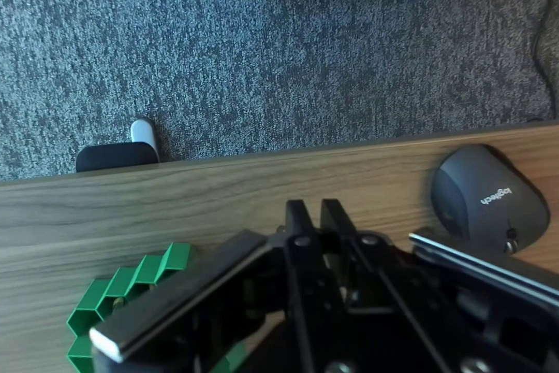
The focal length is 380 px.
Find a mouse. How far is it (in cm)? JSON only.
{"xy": [488, 199], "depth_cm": 27.0}
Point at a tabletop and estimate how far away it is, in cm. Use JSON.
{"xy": [48, 223], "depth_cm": 29.9}
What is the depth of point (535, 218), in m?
0.274
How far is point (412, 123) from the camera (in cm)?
102.7
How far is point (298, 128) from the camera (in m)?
1.018
